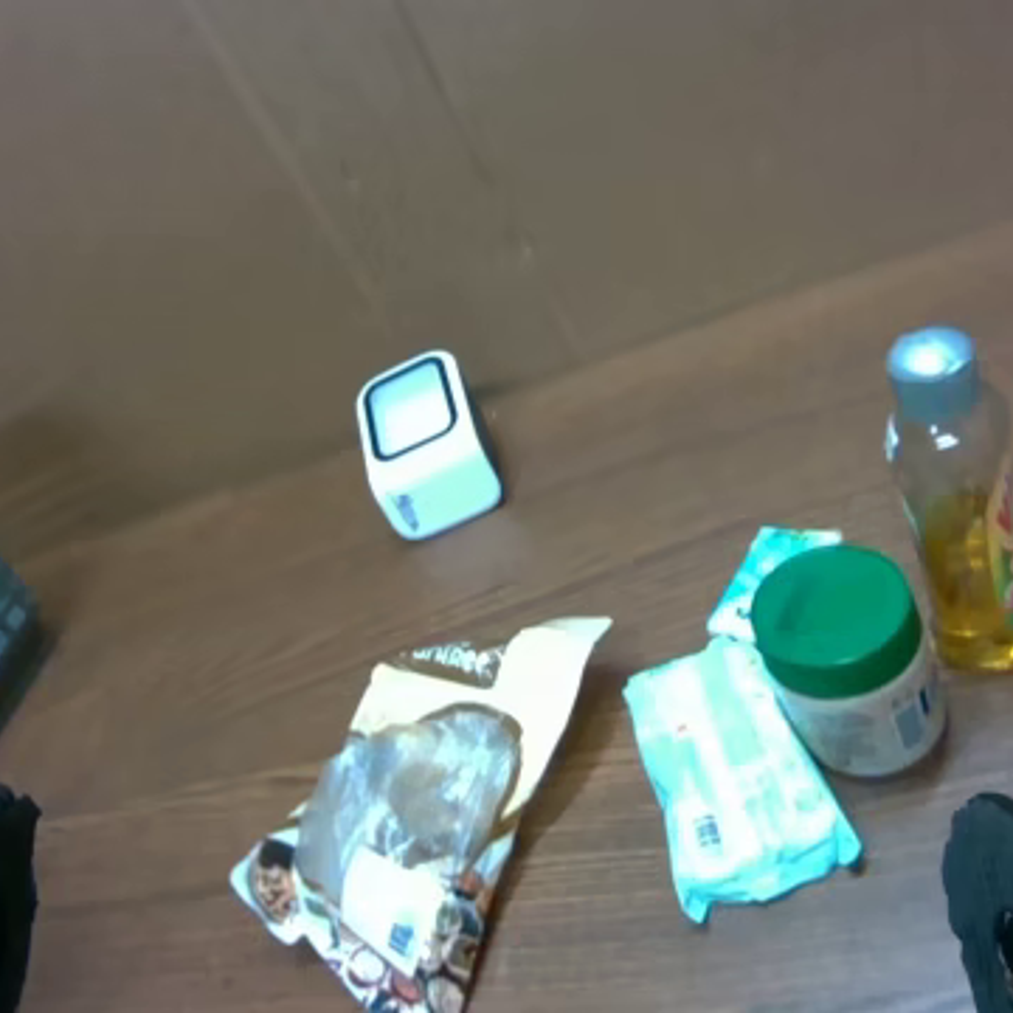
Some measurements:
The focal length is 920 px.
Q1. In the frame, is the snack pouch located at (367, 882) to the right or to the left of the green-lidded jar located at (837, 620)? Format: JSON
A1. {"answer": "left"}

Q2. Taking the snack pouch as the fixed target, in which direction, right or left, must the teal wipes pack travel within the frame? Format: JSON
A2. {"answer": "left"}

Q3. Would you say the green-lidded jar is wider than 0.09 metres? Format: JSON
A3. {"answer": false}

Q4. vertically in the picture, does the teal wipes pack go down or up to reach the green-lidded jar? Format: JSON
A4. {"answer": "up"}

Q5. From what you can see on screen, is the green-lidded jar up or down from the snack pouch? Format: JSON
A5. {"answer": "up"}

